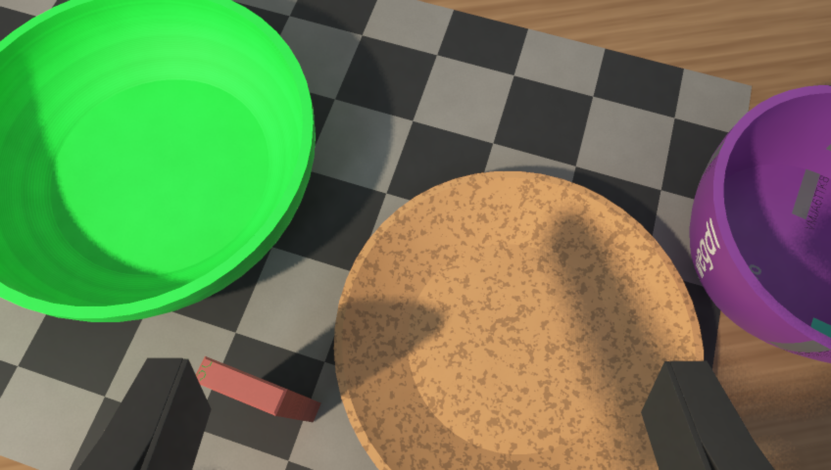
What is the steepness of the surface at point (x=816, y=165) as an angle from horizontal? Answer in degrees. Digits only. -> 67
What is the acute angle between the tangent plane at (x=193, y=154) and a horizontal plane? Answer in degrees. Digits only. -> 0
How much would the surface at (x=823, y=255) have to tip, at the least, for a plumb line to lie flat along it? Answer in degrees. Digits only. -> 90
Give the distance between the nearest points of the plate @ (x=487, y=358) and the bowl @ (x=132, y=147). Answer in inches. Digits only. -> 1.3
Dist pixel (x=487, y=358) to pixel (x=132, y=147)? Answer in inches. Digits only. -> 8.0
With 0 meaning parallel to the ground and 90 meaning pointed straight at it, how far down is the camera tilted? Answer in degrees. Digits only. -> 70
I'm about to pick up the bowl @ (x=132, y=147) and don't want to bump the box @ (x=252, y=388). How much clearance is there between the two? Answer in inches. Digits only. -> 1.3
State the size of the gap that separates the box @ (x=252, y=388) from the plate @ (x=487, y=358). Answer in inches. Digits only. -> 0.4
